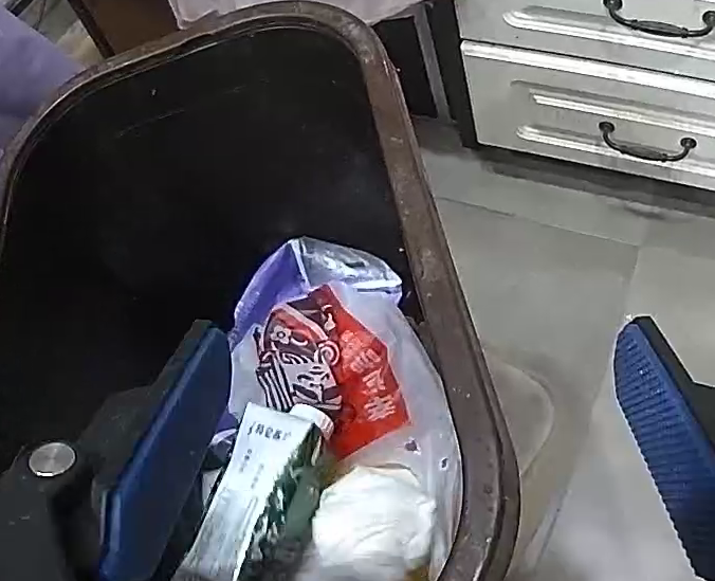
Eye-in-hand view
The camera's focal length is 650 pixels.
Question: How far does the camera sit from the dark trash bin at [475, 386]?
Answer: 7.1 inches

Question: Which object lies further away from the lens, point [546, 270] or point [629, 88]?
Answer: point [546, 270]

Question: Let me know the depth of the grey tiled floor at [580, 295].
Answer: 28.9 inches

Question: Determine the additional camera distance of point [139, 297] over point [648, 399].
Answer: 11.4 inches

Question: is the white drawer cabinet at [676, 26] nearer to camera compared to point [288, 467]
Answer: no

Question: Kindly provide the distance between the white drawer cabinet at [676, 26] and the grey tiled floor at [580, 295].
Answer: 13.5 inches

Question: Guess how far point [510, 325] is from the lens.
Answer: 29.2 inches

